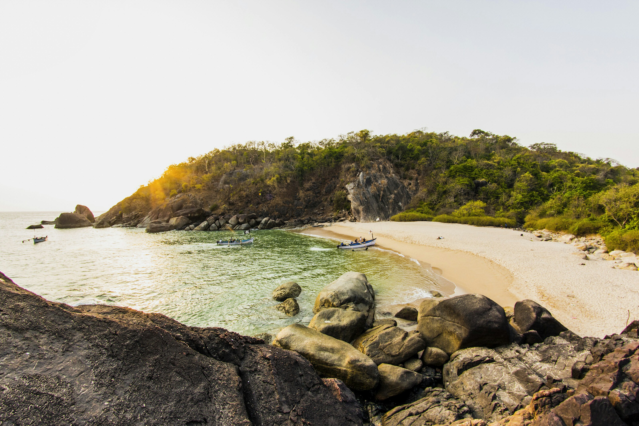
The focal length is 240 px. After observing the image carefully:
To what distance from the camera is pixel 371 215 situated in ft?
171

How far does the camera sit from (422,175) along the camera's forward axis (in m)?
58.7

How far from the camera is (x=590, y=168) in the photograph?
181 feet

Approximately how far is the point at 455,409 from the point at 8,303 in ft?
26.7

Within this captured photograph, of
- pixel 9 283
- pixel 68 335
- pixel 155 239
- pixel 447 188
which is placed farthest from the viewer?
pixel 447 188

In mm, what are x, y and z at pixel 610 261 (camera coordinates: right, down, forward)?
(19156, 3194, 15523)

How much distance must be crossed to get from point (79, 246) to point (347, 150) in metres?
56.5

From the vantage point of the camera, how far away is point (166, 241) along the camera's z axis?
37.5m

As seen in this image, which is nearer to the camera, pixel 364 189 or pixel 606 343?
pixel 606 343

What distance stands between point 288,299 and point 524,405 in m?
9.80

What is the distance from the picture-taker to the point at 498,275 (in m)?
15.7

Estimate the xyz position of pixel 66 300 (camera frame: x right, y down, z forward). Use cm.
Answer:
(-1548, 535, 1448)

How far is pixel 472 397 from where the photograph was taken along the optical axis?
5.84m

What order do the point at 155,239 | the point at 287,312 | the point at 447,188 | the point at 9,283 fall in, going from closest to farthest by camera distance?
the point at 9,283
the point at 287,312
the point at 155,239
the point at 447,188

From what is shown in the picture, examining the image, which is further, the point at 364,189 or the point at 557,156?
the point at 557,156

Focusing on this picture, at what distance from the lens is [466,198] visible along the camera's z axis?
4953 cm

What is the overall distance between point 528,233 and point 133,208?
94.6 m

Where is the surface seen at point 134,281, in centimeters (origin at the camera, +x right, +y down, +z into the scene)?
(-1426, 524, 1817)

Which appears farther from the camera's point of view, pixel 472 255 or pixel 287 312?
pixel 472 255

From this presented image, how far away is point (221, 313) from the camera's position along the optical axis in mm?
12242

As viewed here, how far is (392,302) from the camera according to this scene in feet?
42.3

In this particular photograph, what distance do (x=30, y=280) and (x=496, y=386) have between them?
2958 cm

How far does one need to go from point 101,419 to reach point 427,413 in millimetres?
6032
